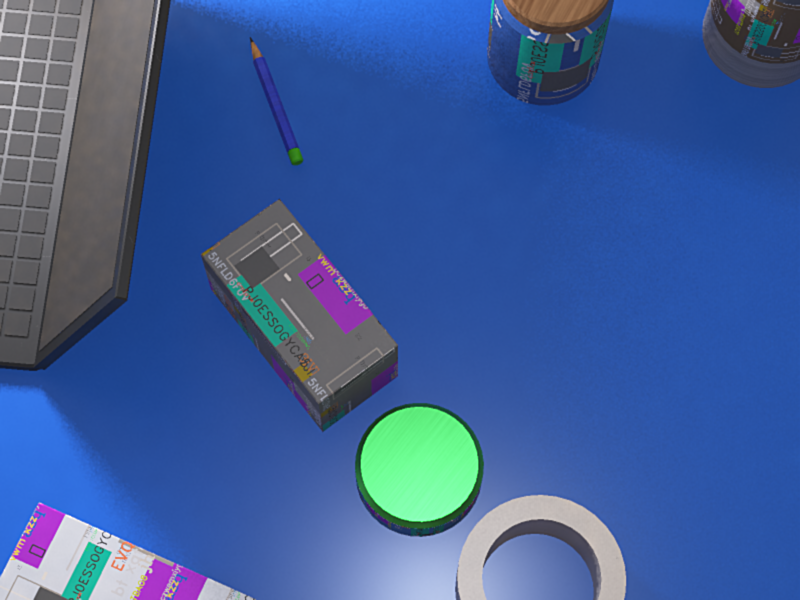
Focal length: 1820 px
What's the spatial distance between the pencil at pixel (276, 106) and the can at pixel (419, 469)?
0.29 meters.
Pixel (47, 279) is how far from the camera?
1.26 meters.
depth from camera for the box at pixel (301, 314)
1.19 meters.
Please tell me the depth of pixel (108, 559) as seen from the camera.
1.15 meters.
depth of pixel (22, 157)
1.29 meters.
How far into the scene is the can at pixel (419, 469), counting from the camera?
1.19 meters.
